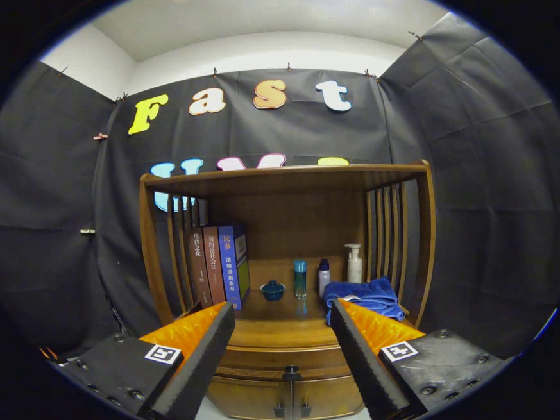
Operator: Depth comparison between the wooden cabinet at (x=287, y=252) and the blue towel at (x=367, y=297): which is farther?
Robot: wooden cabinet
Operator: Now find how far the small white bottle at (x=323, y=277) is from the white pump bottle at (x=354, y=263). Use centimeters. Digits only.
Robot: 10.7
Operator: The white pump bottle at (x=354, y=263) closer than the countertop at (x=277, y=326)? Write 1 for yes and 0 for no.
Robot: 0
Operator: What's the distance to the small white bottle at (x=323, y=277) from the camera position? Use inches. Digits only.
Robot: 23.3
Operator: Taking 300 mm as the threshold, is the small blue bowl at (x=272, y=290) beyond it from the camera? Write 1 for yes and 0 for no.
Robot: 1
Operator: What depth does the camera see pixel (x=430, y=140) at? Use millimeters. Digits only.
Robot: 895
